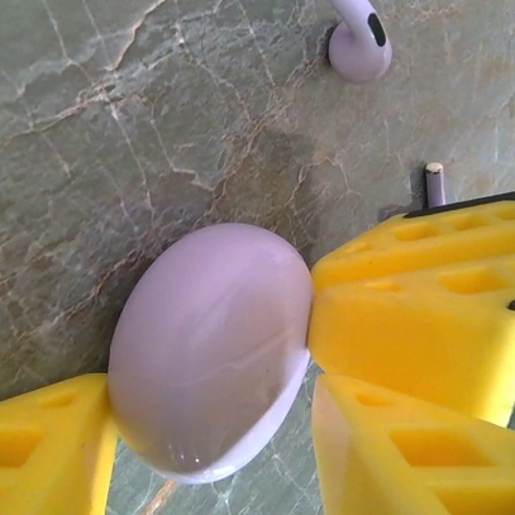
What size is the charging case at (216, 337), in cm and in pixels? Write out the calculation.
True size: about 4.6 cm
Opposite edges: (152, 467), (270, 231)
Size in pixels = sqrt((270 - 152)^2 + (467 - 231)^2) = 264 px
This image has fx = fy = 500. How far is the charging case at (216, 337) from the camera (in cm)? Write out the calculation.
Distance from the camera = focal length * true size / size in pixels = 500 * 4.6 / 264 = 8.7 cm
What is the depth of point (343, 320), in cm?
9.7
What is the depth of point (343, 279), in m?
0.11
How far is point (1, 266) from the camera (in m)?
0.07
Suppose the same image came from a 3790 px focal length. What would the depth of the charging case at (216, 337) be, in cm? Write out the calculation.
Distance from the camera = focal length * true size / size in pixels = 3790 * 4.6 / 264 = 66.0 cm
